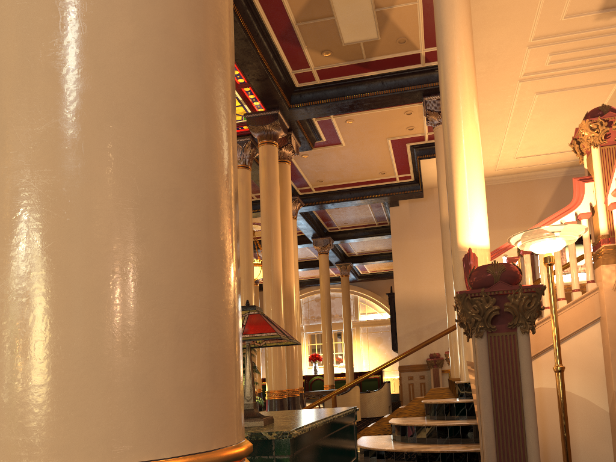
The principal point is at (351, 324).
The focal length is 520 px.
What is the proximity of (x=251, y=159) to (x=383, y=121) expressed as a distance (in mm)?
2785

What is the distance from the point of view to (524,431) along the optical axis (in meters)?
2.78

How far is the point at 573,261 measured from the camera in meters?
4.65

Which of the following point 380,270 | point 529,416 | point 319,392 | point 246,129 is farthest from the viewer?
point 380,270

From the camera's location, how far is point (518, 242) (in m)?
3.98

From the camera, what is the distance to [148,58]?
60 centimetres

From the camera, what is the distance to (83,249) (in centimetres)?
54

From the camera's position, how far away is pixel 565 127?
11653 mm

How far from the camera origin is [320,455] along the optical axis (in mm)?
1907

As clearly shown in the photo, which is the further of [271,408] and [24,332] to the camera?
[271,408]

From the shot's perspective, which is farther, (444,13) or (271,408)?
(271,408)

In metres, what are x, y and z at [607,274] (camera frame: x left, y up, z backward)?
(-2.18, 0.43, -4.43)

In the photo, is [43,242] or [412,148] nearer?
[43,242]

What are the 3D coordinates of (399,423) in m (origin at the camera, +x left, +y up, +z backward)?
(-0.42, -0.80, -4.23)

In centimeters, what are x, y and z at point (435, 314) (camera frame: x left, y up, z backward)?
(-240, 26, -1453)

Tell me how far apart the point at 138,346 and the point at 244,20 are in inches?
311

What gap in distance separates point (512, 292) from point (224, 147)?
2349mm

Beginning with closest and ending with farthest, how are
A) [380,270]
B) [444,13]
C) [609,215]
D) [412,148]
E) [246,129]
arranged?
1. [609,215]
2. [444,13]
3. [246,129]
4. [412,148]
5. [380,270]

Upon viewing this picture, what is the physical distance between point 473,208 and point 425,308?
9.96 meters

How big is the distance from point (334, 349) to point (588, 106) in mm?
17435

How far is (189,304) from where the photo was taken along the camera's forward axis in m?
0.60

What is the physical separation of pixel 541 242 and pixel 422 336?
422 inches

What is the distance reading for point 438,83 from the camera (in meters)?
8.93
